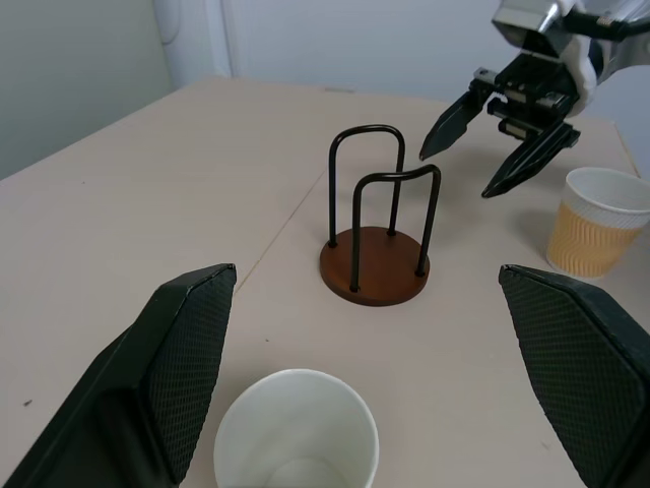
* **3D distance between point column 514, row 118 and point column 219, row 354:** 0.32 m
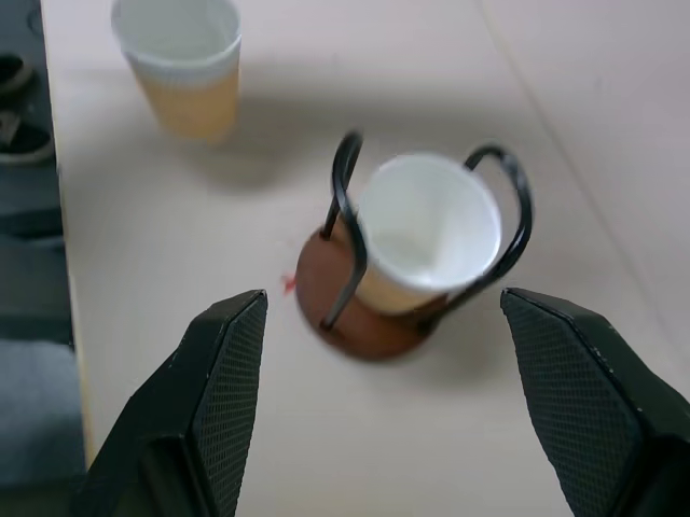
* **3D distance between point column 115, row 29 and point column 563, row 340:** 0.28 m
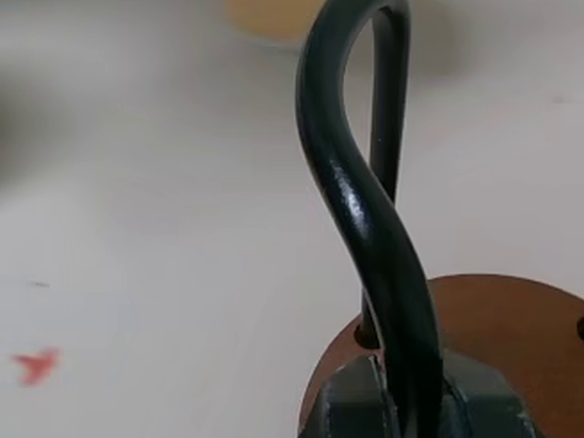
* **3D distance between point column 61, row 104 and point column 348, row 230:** 0.24 m
